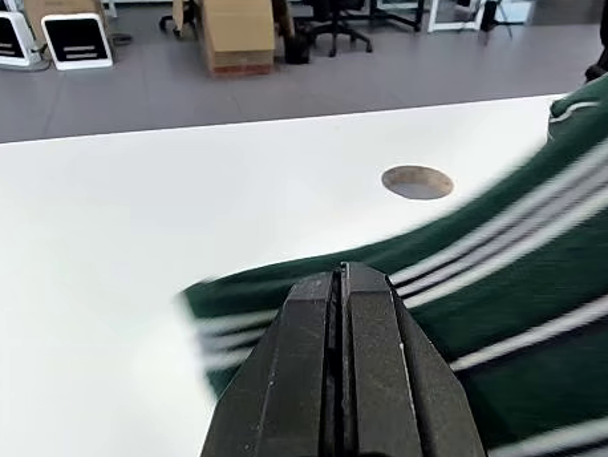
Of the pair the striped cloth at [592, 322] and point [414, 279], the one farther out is point [414, 279].
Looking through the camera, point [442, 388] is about 5.8 cm away.
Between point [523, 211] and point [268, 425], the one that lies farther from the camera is point [523, 211].
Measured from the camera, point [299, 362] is 6.3 cm away.
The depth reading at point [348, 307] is 7.3 cm.
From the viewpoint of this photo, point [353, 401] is 5.6 cm away.
